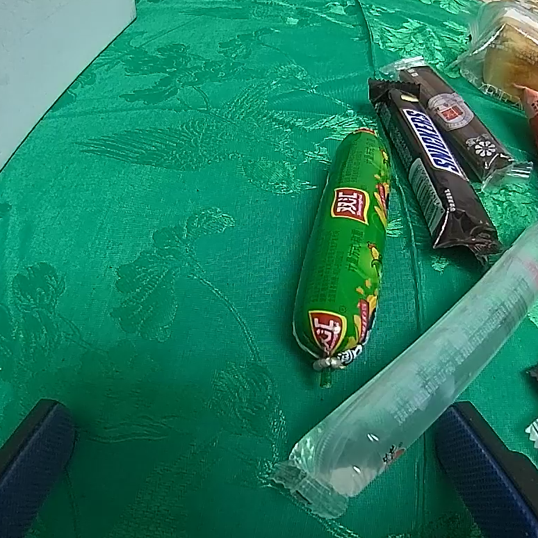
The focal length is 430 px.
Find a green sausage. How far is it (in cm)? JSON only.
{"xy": [341, 273], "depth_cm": 12.0}
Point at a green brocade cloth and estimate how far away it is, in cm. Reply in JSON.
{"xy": [121, 276], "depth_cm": 14.1}
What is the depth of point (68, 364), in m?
0.12
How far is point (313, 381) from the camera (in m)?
0.12
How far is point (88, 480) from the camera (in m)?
0.10
